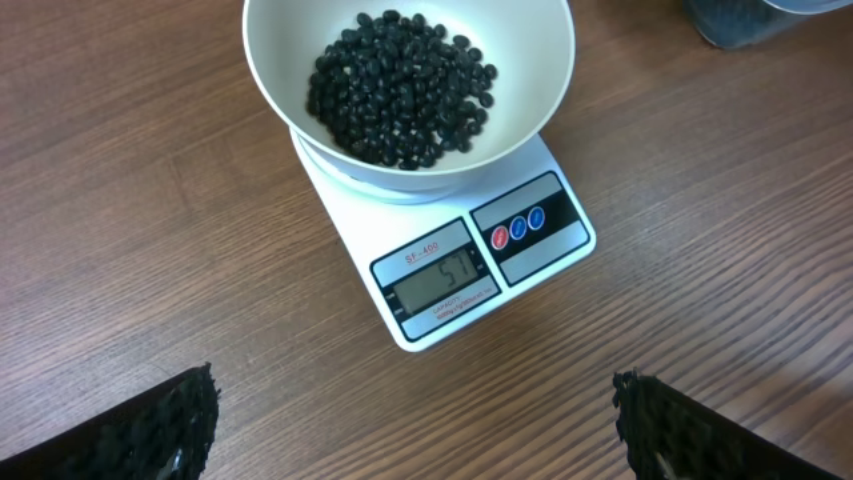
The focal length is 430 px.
Homework: given the wrist camera view, must the robot's hand move up or down to point directly at the white bowl seen at [520, 31]? Format: JSON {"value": "up"}
Looking at the gripper, is the small white scale seen at [457, 247] off to its left or its right? Format: JSON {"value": "right"}
How far apart sideways are the gripper tips and the white bowl seen at [520, 31], and in what direction? (in inches) Format: JSON Count right as positive. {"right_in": 2.2}
If the gripper moves 10 inches in the direction it points, is it still short of the small white scale seen at [457, 247], or not? Format: JSON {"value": false}
In the approach direction, what's the distance between the fingertips and the white bowl seen at [520, 31]? (in inches) Format: JSON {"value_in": 8.8}
